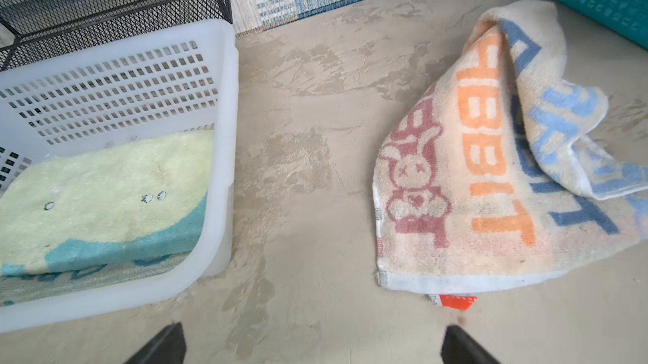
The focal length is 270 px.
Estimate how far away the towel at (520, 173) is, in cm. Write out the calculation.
True size: about 21.9 cm
Edge pixels: (385, 287), (607, 101)
Size in pixels = sqrt((607 - 385)^2 + (287 - 101)^2) = 290 px
Depth = focal length * true size / size in pixels = 270 * 21.9 / 290 = 20.4 cm
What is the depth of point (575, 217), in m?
0.225
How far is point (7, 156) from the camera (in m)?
0.340
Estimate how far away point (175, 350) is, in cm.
8.7
